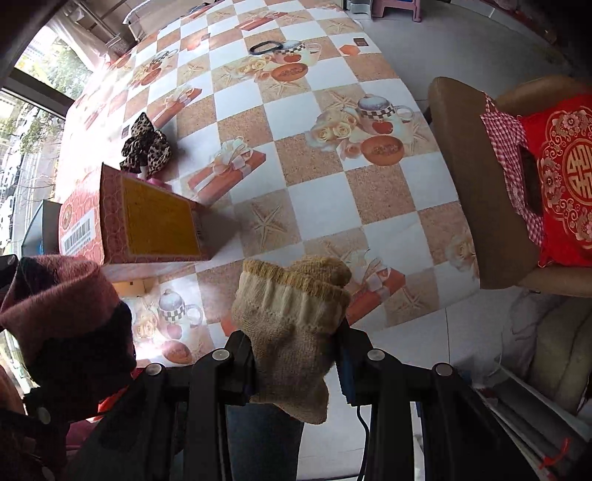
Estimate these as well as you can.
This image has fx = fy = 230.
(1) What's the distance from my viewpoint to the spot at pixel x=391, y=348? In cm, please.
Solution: Depth: 75.0 cm.
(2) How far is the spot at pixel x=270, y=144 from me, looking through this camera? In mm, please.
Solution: I'd say 244 mm.
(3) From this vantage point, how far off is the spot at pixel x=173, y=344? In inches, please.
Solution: Somewhere near 9.7 in.
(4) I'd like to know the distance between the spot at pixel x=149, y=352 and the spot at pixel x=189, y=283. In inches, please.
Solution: ~5.3 in
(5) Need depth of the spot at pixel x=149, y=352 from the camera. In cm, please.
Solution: Approximately 25.4 cm.
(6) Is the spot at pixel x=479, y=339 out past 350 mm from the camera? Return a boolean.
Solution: true
